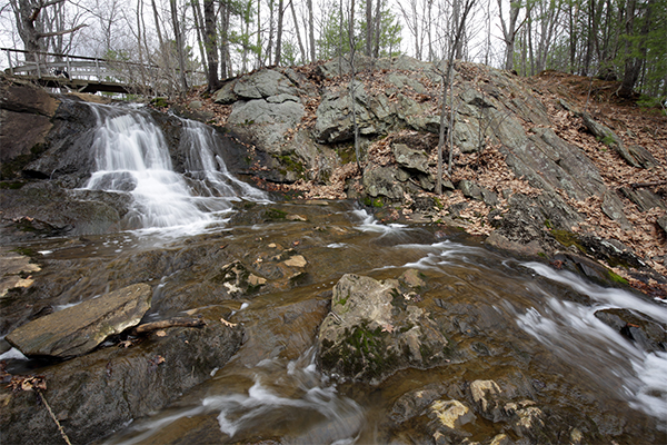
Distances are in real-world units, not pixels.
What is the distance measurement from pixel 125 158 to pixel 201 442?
9.94m

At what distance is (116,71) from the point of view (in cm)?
1545

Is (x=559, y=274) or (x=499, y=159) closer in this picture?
(x=559, y=274)

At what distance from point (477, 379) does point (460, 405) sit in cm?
44

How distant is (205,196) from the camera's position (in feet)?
30.6

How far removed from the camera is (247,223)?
7695 mm

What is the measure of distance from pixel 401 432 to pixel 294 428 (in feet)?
3.27

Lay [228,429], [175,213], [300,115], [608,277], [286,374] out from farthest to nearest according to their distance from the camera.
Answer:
[300,115]
[175,213]
[608,277]
[286,374]
[228,429]

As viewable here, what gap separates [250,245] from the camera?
581 centimetres

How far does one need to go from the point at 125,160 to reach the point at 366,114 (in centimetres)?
930

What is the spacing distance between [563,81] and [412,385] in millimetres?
20727

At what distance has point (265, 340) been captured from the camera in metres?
3.53

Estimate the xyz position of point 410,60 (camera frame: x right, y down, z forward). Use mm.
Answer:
(4153, -8694, 14766)

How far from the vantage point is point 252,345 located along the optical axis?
11.4 ft

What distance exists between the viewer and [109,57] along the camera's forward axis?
16.0 metres

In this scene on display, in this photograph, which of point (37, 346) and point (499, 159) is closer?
point (37, 346)

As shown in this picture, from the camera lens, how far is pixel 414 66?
14445 millimetres

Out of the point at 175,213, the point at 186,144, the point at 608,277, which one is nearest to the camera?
the point at 608,277

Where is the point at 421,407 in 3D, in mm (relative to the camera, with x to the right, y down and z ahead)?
(855, 1790, 2656)

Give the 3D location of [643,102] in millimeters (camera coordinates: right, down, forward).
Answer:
(12009, -4636, 10656)

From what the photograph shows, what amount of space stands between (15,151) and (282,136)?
325 inches

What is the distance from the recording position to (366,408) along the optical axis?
9.19 ft

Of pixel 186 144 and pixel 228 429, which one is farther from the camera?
pixel 186 144
